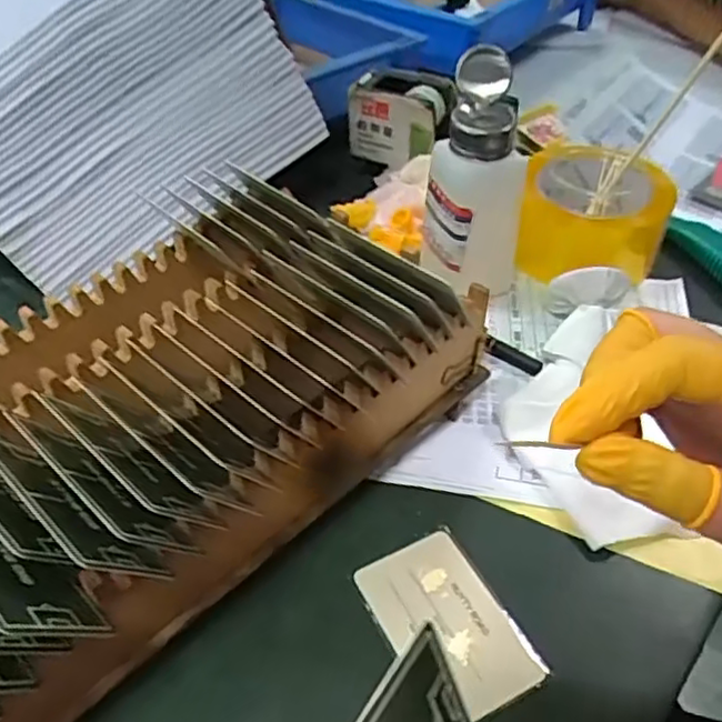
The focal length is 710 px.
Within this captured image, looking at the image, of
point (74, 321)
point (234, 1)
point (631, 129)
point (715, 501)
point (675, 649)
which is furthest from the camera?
point (631, 129)

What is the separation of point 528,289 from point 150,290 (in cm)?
25.7

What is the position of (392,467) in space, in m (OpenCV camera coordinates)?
(0.017, 0.058, 0.389)

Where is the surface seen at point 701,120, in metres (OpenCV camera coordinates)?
(0.313, -0.221, 0.649)

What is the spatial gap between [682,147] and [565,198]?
0.627 feet

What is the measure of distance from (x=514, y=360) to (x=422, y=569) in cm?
15.6

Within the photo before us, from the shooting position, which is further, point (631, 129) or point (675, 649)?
point (631, 129)

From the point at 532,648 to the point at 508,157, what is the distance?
275mm

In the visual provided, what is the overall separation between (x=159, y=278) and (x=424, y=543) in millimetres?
211

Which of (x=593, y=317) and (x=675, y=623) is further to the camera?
(x=593, y=317)

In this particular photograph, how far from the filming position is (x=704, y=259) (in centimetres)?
50.3

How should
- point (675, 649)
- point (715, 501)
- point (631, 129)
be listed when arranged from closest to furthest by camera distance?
point (715, 501)
point (675, 649)
point (631, 129)

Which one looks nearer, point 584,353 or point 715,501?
point 715,501

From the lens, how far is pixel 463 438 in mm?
407

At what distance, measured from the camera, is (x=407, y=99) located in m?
0.540

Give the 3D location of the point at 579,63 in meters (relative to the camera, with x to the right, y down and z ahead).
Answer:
(0.236, -0.322, 0.765)

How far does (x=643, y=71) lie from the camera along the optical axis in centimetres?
68.9

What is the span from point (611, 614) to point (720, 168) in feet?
1.414

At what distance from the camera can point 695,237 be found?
52.0 cm

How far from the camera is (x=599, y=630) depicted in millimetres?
322

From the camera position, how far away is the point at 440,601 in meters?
0.336

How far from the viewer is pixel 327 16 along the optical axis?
2.120ft

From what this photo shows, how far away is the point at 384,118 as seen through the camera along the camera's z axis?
0.556 metres
